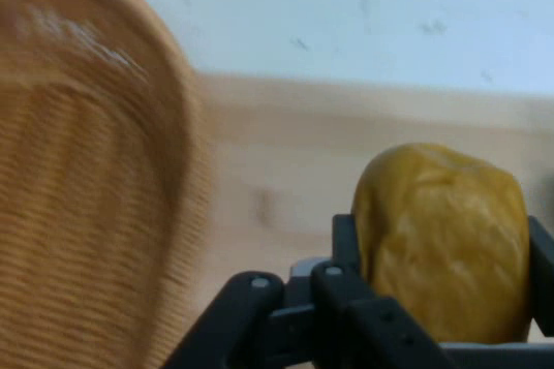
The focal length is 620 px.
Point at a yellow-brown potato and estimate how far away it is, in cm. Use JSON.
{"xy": [443, 237], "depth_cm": 15.3}
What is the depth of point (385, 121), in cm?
36.9
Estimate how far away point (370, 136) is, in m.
0.364
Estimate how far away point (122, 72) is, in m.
0.333
